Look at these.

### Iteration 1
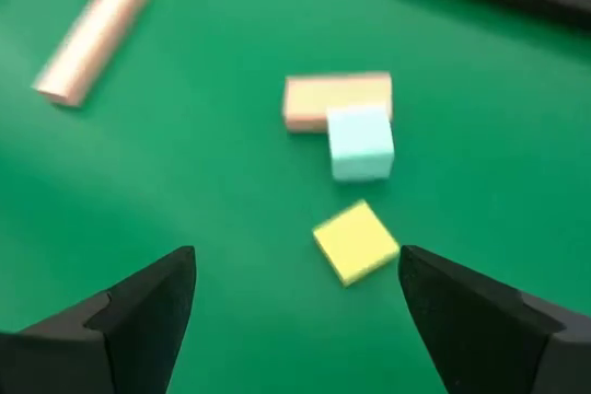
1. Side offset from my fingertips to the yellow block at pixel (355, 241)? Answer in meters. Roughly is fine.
right: 0.03 metres

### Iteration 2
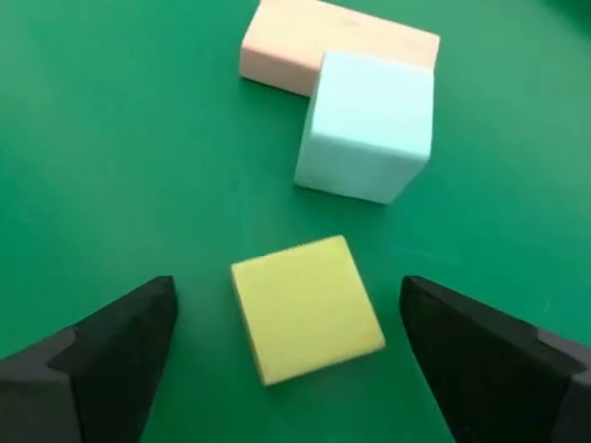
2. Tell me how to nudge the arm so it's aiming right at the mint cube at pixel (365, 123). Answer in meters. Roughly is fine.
right: 0.02 metres; up: 0.04 metres
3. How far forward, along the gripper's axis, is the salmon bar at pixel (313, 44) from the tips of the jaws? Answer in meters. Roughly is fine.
approx. 0.03 metres

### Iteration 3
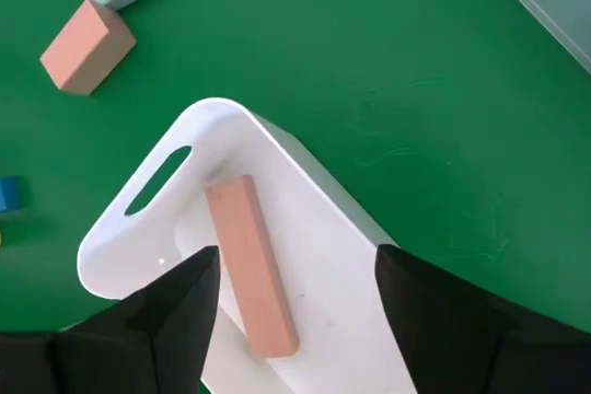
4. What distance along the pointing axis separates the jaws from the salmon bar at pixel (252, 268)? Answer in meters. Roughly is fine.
approx. 0.10 metres
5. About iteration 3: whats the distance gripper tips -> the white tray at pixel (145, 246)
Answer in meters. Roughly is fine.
approx. 0.15 metres
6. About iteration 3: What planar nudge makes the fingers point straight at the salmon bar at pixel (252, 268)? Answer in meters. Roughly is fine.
left: 0.02 metres; down: 0.07 metres
